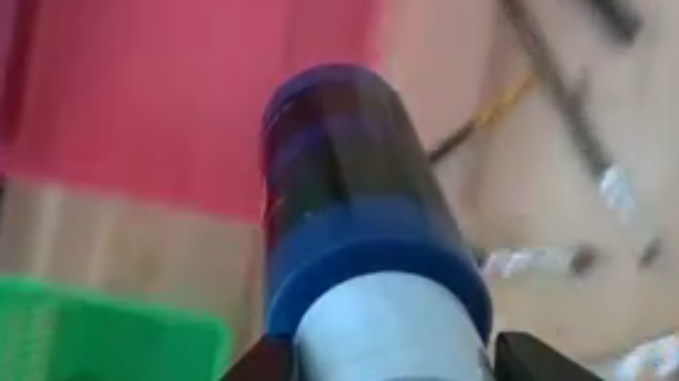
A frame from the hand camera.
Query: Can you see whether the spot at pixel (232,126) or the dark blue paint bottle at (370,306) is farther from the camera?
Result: The spot at pixel (232,126)
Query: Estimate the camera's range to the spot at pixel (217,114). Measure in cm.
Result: About 39.9 cm
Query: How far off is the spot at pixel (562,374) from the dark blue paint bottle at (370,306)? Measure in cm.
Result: About 2.5 cm
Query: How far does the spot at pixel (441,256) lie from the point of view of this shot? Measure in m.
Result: About 0.109 m
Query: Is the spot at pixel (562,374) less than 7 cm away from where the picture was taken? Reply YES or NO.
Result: NO
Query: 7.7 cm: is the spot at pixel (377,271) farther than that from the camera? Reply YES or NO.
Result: YES
